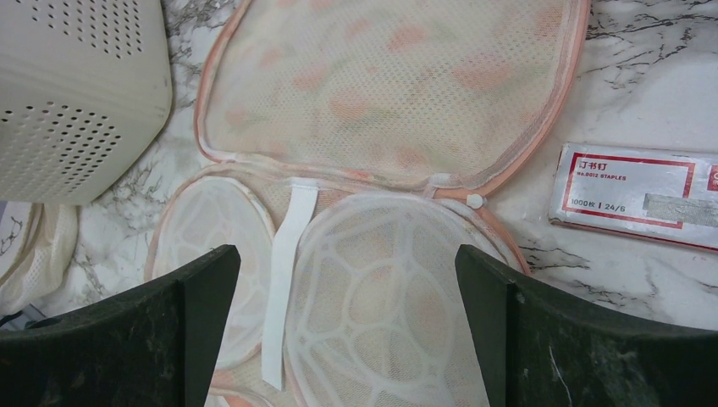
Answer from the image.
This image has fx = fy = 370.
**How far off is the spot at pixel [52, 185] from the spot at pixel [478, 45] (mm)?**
420

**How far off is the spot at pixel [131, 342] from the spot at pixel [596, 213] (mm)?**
175

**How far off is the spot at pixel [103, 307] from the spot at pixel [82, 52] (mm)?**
330

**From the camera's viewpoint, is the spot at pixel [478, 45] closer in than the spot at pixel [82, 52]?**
Yes.

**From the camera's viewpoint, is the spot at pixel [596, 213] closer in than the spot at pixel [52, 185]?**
Yes.

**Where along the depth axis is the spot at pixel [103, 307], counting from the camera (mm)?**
84

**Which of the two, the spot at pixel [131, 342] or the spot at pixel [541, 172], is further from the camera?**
spot at pixel [541, 172]

